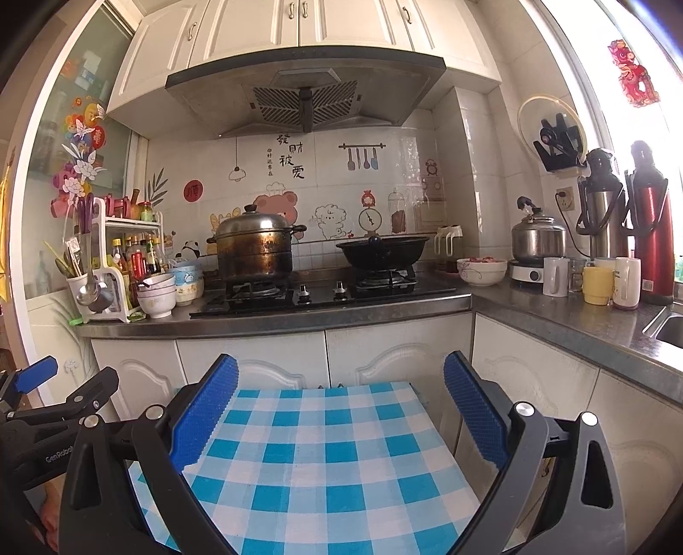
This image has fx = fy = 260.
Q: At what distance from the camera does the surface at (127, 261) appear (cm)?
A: Roughly 66.9 cm.
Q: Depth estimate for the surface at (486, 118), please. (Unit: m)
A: Roughly 0.852 m.
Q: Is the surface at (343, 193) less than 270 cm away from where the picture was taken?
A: Yes.
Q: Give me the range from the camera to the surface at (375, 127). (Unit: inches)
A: Roughly 42.3 in.
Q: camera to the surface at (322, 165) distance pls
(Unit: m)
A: Roughly 1.080 m.
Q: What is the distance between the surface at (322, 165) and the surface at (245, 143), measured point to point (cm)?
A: Roughly 38.0 cm.
